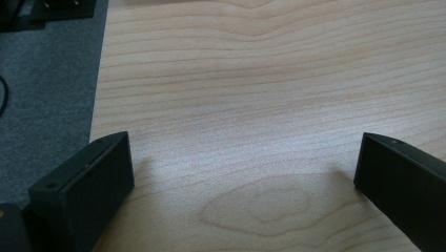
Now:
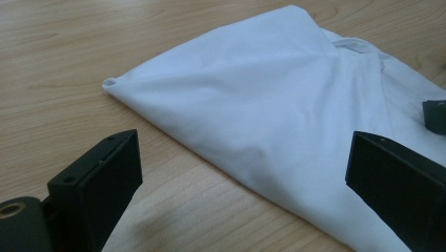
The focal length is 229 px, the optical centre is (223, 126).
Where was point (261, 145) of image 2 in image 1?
out of view
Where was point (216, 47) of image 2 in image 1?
out of view
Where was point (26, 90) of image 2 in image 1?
out of view
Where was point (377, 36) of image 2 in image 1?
out of view
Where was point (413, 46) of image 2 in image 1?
out of view
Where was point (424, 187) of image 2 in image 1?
on the gripper
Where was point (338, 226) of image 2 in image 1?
out of view
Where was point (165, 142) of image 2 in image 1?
out of view
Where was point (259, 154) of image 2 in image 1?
out of view
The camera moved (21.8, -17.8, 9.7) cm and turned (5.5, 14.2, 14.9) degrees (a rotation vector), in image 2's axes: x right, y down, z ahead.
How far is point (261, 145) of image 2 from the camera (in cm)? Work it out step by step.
In image 1: out of view, so can't triangulate
Depth ≈ 13.9 cm
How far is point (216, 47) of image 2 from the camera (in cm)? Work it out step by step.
In image 1: out of view, so can't triangulate
Depth ≈ 16.8 cm
